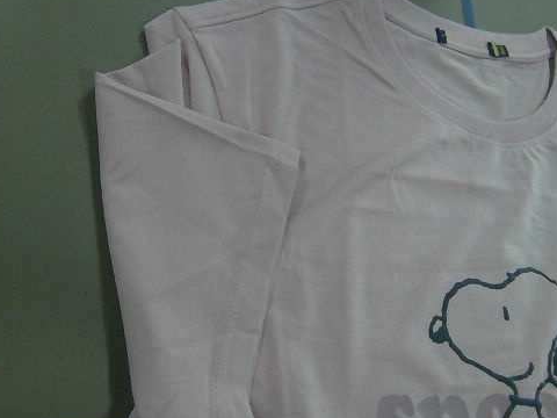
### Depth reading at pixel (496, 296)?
13.6 inches

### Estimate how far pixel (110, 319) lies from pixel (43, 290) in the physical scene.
1.3 inches

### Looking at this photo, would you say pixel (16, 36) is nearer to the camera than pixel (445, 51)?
yes

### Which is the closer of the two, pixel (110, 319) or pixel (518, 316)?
pixel (110, 319)

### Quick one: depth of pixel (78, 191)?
10.5 inches

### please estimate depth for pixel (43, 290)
9.7 inches

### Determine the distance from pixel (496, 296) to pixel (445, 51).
6.9 inches

